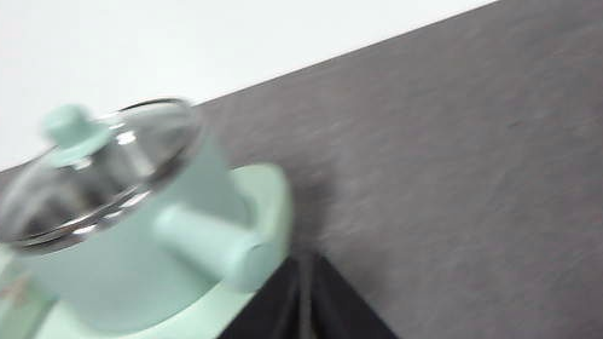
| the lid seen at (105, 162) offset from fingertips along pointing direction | 237 mm |
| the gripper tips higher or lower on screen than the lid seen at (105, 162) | Lower |
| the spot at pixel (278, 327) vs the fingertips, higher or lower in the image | Lower |
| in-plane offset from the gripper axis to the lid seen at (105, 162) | Left 134 mm, then down 74 mm |
